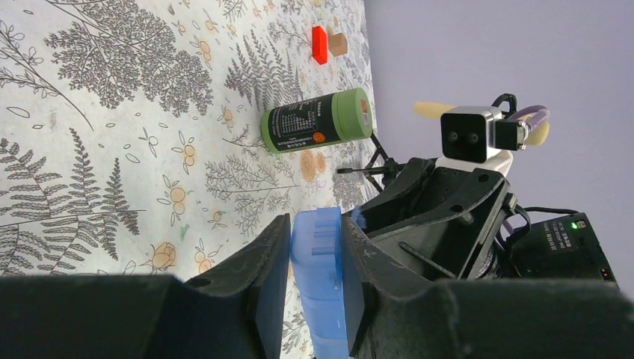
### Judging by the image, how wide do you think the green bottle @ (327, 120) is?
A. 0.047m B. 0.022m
A

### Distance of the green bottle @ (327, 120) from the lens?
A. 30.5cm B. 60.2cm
A

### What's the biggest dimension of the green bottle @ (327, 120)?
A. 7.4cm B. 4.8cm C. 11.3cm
C

